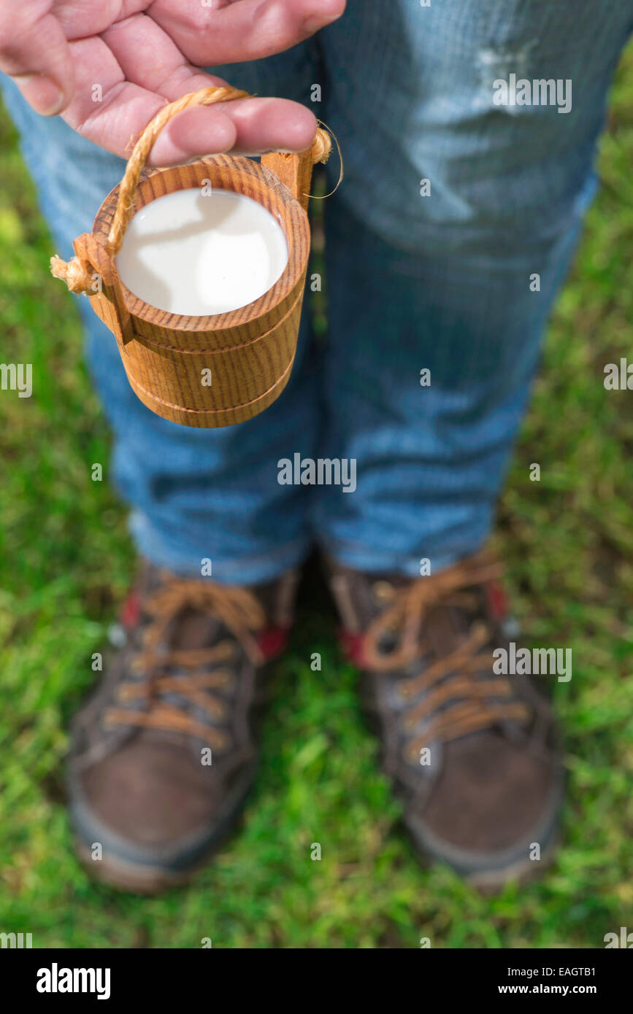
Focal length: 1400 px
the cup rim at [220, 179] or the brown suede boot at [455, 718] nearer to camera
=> The cup rim
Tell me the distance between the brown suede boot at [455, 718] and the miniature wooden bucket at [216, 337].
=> 533 millimetres
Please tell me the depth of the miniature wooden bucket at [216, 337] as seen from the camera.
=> 471 millimetres
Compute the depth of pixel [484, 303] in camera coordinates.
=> 738 millimetres
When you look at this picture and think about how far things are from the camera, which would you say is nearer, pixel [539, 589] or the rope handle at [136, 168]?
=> The rope handle at [136, 168]
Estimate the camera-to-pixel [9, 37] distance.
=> 466 millimetres
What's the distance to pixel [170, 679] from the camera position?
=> 957 millimetres
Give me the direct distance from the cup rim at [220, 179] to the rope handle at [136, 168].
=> 48 millimetres
